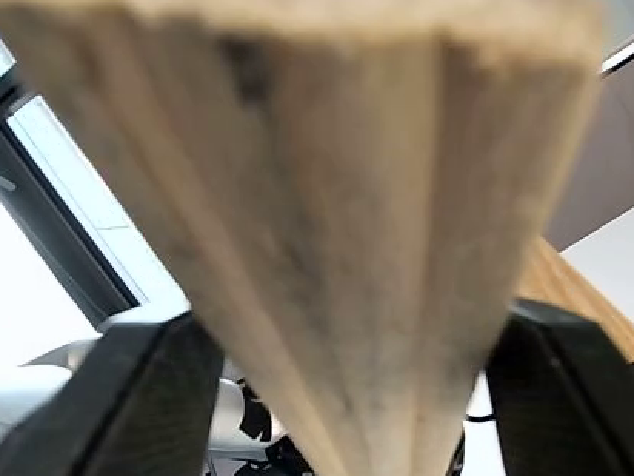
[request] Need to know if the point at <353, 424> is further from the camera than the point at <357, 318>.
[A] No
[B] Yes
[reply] B
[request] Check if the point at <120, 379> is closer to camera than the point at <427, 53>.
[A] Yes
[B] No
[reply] B
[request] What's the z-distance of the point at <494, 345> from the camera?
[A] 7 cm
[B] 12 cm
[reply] A
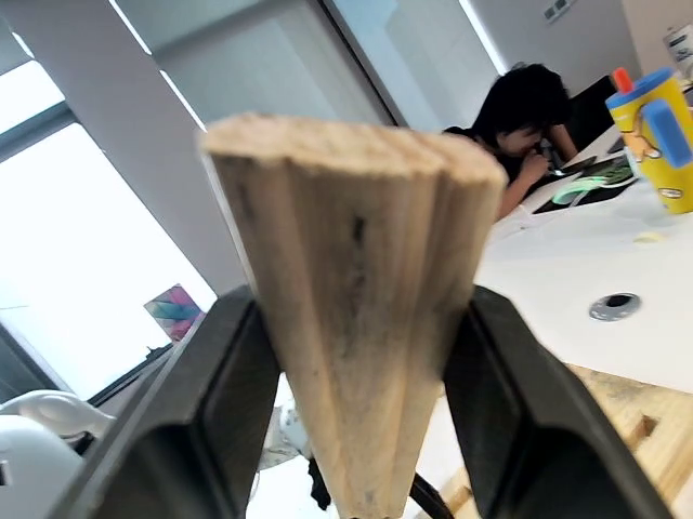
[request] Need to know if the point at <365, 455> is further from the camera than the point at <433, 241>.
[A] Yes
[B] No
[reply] A
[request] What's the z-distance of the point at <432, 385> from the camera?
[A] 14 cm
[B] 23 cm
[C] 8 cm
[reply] C
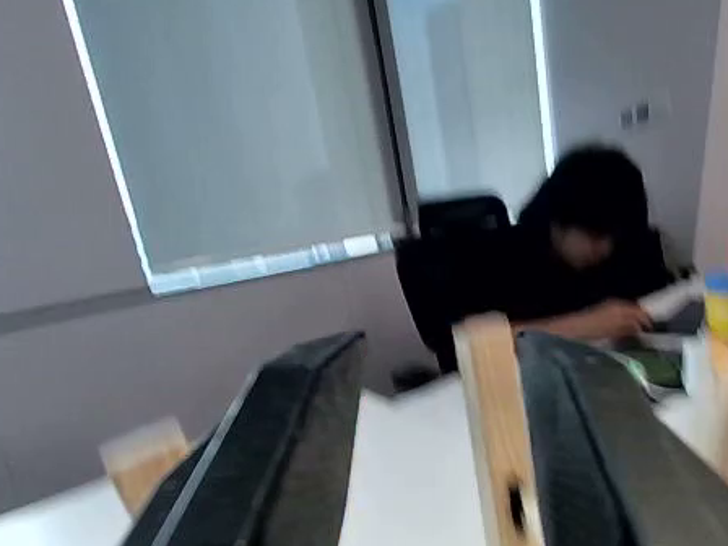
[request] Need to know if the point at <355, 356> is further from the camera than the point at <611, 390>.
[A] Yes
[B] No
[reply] A
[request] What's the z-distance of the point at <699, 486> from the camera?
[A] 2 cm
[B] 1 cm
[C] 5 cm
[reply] C
